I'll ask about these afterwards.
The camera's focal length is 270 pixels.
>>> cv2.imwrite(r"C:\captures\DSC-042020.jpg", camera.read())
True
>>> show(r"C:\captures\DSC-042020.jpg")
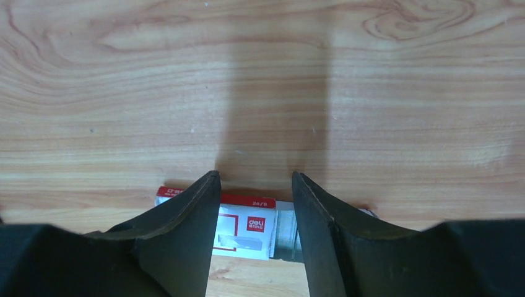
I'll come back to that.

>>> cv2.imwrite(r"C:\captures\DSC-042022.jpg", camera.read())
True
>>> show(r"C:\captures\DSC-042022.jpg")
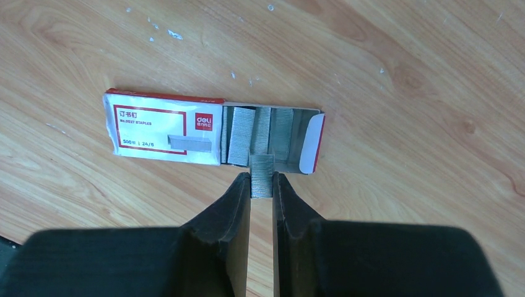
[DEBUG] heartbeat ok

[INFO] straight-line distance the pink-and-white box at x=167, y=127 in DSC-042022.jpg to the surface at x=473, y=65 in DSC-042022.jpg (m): 0.17
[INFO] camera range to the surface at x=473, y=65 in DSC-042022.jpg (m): 0.14
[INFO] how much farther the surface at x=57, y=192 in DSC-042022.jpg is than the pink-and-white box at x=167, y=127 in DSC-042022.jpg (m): 0.04
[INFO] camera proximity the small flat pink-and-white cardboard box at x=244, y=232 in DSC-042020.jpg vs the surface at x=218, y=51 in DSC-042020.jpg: surface at x=218, y=51 in DSC-042020.jpg
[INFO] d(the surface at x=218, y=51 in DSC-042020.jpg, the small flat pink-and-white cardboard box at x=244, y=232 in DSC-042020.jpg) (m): 0.10
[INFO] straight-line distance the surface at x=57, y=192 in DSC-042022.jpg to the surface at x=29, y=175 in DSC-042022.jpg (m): 0.02
